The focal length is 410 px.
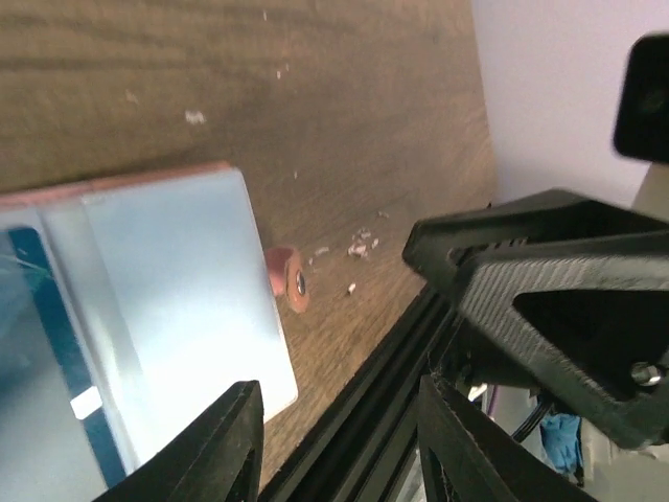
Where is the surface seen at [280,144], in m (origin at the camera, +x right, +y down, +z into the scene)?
(-0.029, -0.054, 0.201)

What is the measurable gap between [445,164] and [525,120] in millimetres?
251

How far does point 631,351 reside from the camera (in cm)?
12.0

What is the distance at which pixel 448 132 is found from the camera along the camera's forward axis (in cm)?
41.2

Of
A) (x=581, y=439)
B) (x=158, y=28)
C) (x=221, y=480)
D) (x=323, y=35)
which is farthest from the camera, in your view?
(x=581, y=439)

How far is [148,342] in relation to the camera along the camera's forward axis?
0.128 meters

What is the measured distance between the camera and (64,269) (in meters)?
0.109

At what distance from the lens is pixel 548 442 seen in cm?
74.6

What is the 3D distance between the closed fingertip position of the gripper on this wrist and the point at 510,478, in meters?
0.047

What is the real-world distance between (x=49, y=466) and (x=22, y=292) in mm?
46

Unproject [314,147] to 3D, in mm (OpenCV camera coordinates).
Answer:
(-13, -58, 223)

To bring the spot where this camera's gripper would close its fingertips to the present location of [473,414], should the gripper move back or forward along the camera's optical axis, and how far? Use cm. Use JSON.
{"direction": "back", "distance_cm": 2.3}

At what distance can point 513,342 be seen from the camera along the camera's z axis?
112 millimetres

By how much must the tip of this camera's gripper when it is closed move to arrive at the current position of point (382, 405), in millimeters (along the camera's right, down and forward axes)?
(28, 65, 176)

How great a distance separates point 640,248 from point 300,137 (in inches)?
6.20

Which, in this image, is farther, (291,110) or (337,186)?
(337,186)

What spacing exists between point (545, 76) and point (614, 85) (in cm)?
8.1

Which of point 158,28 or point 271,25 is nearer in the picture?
point 158,28

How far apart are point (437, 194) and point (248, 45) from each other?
9.20 inches

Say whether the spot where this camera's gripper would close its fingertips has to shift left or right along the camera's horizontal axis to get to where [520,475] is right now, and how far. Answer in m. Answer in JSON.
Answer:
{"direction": "right", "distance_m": 0.024}

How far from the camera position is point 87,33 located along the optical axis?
0.417 ft

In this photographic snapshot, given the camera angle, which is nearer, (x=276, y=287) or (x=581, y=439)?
(x=276, y=287)

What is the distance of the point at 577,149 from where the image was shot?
1.803ft

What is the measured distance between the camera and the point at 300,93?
0.707 ft

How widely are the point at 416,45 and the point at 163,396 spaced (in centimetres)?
34.1

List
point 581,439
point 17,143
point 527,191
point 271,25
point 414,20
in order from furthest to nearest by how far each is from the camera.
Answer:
point 581,439
point 527,191
point 414,20
point 271,25
point 17,143

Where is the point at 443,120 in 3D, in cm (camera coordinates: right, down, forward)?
(10.3, -13.1, 40.1)
